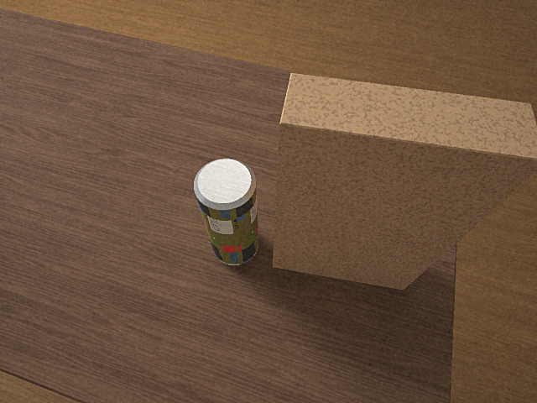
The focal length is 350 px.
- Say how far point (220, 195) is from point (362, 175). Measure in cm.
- Roughly 11.8 centimeters
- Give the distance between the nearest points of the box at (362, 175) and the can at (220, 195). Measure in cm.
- Roughly 2.0 centimeters
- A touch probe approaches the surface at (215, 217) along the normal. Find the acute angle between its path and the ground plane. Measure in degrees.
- Roughly 0 deg
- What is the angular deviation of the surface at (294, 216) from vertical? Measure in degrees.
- Roughly 0 deg
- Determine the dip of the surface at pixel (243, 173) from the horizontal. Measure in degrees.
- Roughly 1 deg
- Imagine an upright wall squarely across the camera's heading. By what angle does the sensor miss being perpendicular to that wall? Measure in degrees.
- Roughly 31 deg
